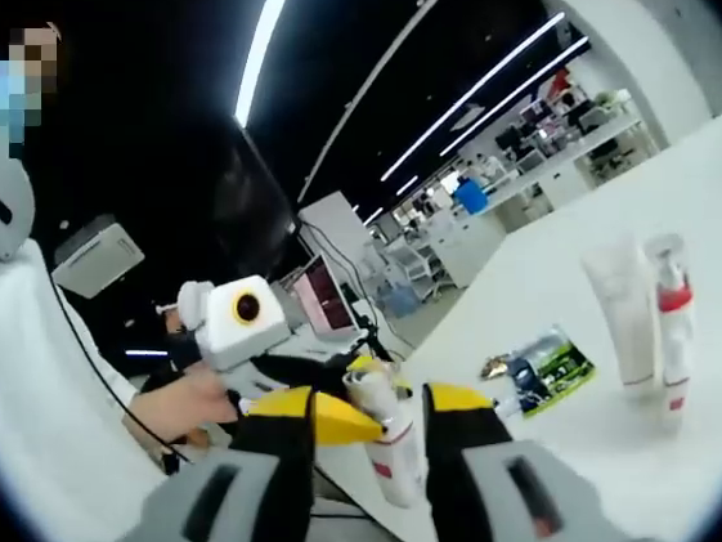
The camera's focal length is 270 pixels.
Give me the range from the camera to point (511, 242). Answer: 3.2 ft
Give the depth of point (496, 231) relative to the camera. Answer: 8.4 ft
Tell me the distance between the camera and point (388, 426). Answer: 0.4 ft
Distance of point (457, 408) from the lens? Answer: 0.3 ft
Identify whichever of point (349, 237) and point (247, 107) lies farther from the camera. Answer: point (349, 237)
how far point (247, 107) from point (457, 408) Answer: 7.5 ft
Depth reading at point (528, 67)? Answer: 11.3 ft
